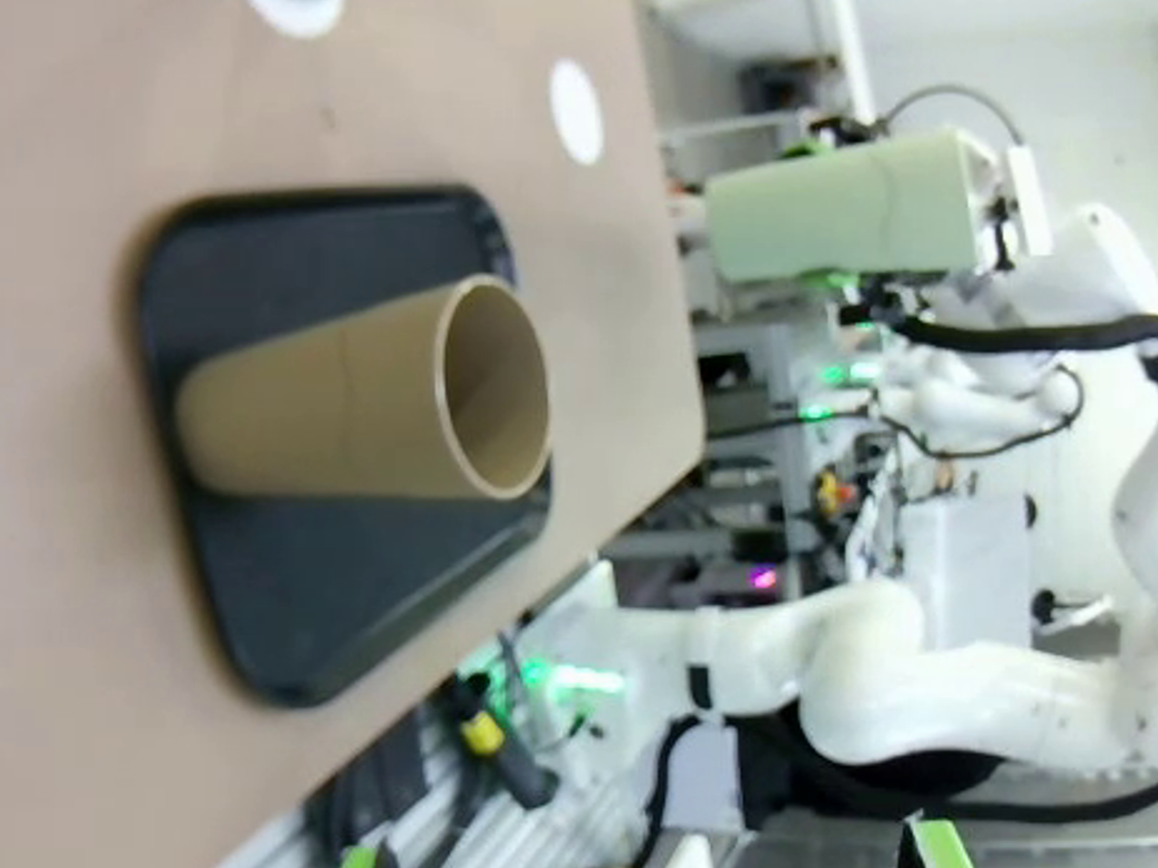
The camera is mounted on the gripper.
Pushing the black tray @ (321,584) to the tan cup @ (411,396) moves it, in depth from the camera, closer
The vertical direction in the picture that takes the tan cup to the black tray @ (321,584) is down.
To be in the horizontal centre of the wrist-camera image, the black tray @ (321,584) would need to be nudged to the right.
